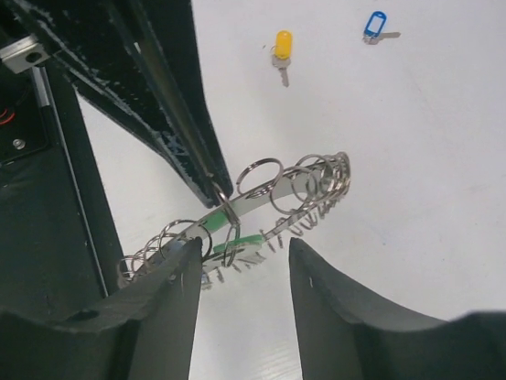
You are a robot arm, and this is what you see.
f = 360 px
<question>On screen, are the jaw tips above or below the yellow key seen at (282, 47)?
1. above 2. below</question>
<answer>2</answer>
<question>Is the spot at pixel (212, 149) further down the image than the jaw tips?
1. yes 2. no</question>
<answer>2</answer>
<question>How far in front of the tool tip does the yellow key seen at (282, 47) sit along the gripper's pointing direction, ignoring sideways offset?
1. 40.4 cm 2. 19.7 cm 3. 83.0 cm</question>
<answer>1</answer>
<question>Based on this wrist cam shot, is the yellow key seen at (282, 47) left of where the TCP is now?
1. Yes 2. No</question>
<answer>2</answer>
